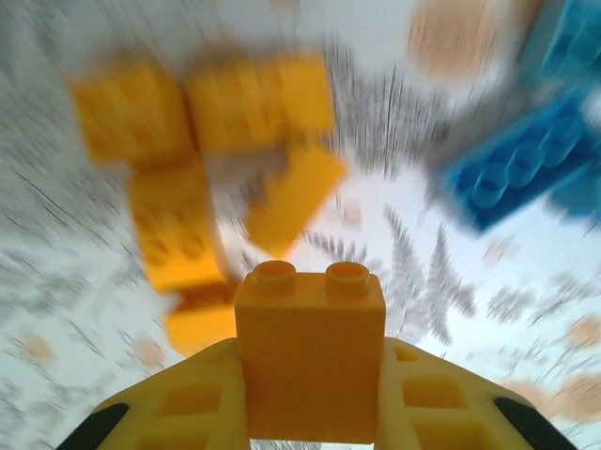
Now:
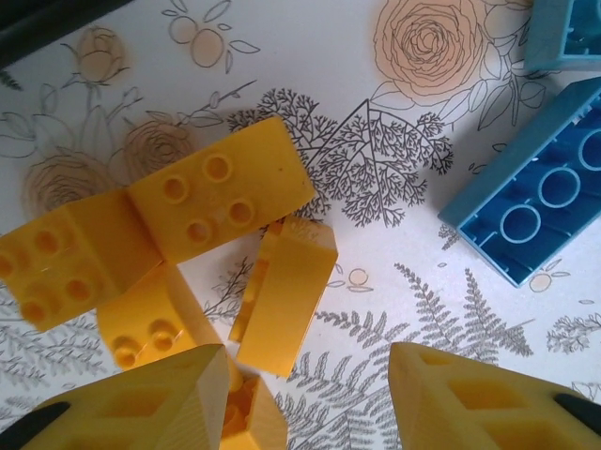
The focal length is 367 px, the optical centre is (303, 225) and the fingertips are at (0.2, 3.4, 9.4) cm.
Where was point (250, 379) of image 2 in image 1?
[236, 281]
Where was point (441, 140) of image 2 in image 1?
[442, 122]
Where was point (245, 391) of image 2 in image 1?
[230, 289]
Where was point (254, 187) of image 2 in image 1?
[292, 108]
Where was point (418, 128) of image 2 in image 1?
[427, 108]
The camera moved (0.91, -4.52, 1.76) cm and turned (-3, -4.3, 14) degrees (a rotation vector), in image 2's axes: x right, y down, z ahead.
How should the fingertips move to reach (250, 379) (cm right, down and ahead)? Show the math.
In image 1: (236, 281)
Lens distortion: small
Without the rotation = (236, 281) rotated by (3, 4.3, -14) degrees = (277, 272)
Shift in y = 272 - 379 = -107 px
Pixels from centre = 272 - 225 = 47 px
Depth = (focal length * move down - pixels from centre * move ahead) / shift = (367 * (-4.52) - 47 * 1.76) / (-107) = (-1658.84 - 82.72) / (-107) = -1741.56 / (-107) = 16.3 cm
Right of the camera = (x - centre x) * depth / focal length = (250 - 303) * 16.3 / 367 = -2.4 cm
Down from the camera = (y - centre y) * depth / focal length = (379 - 225) * 16.3 / 367 = 6.8 cm
From the fingertips = (right, down, depth) - fingertips = (-2.4, 6.8, 16.3) - (0.2, 3.4, 9.4) = (-2.6, 3.4, 6.9) cm
Between the fingers? no
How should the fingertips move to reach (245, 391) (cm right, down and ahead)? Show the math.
In image 1: (230, 289)
Lens distortion: small
Without the rotation = (230, 289) rotated by (3, 4.3, -14) degrees = (273, 281)
Shift in y = 281 - 391 = -110 px
Pixels from centre = 281 - 225 = 56 px
Depth = (focal length * move down - pixels from centre * move ahead) / shift = (367 * (-4.52) - 56 * 1.76) / (-110) = (-1658.84 - 98.56) / (-110) = -1757.4 / (-110) = 16.0 cm
Right of the camera = (x - centre x) * depth / focal length = (245 - 303) * 16.0 / 367 = -2.5 cm
Down from the camera = (y - centre y) * depth / focal length = (391 - 225) * 16.0 / 367 = 7.2 cm
From the fingertips = (right, down, depth) - fingertips = (-2.5, 7.2, 16.0) - (0.2, 3.4, 9.4) = (-2.7, 3.8, 6.6) cm
Between the fingers? no
